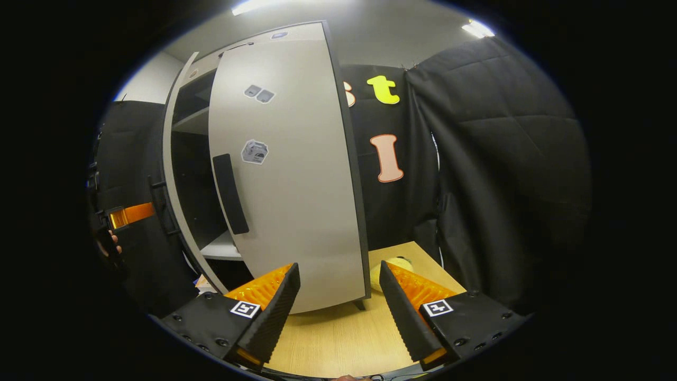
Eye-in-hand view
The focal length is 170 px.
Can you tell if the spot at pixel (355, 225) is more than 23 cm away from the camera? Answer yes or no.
Yes.
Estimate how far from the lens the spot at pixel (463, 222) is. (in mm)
762 mm.
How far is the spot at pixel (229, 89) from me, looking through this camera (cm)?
19.5 cm.
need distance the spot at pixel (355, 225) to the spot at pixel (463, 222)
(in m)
0.813 m.
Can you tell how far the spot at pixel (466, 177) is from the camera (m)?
0.691 m.
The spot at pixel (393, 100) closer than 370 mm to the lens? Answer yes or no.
No.
